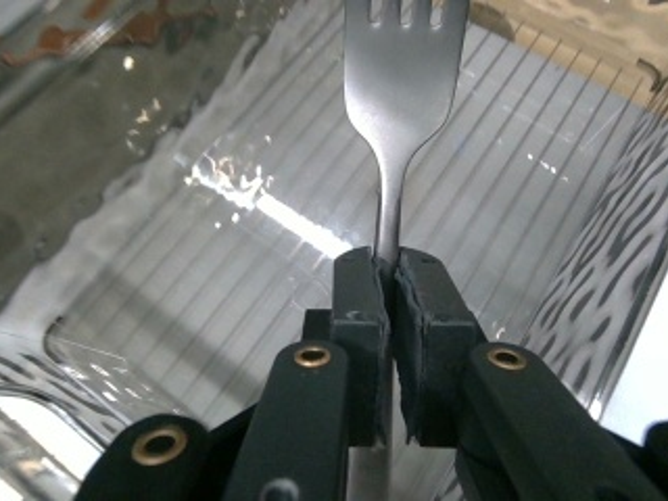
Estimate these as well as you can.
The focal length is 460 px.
[request] Where along the depth axis is the surface at x=295, y=318, counting from the camera?
[reply] 17 cm.
[request] Estimate the depth separation of the surface at x=293, y=199 relative to the surface at x=493, y=349.
[reply] 12 cm.
[request] which of the surface at x=274, y=301 and the surface at x=328, y=97 does the camera see from farther away
[reply] The surface at x=328, y=97.
[request] Depth estimate for the surface at x=243, y=349, please.
[reply] 17 cm.
